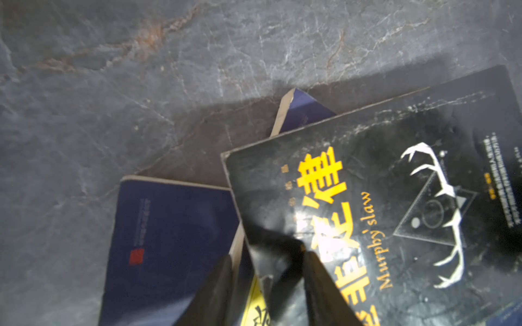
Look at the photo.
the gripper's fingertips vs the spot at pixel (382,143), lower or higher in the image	lower
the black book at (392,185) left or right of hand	right
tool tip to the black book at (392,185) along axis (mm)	30
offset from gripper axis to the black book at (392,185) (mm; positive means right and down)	78, -26
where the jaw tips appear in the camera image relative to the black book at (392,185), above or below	below
